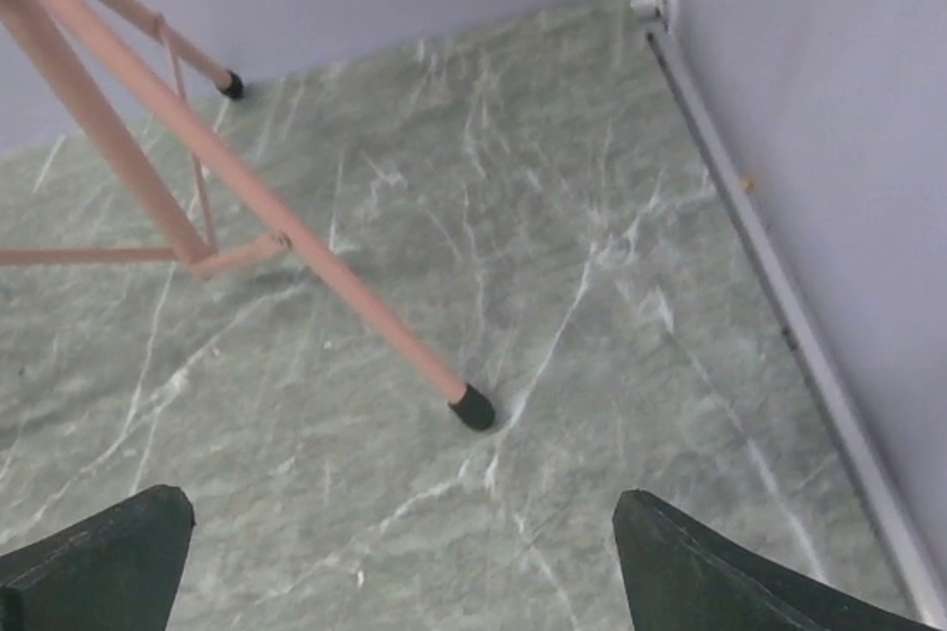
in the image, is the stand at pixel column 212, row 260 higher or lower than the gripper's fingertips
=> higher
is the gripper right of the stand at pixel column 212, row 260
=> yes
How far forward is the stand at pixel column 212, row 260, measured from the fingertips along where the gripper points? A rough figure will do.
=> around 26 centimeters
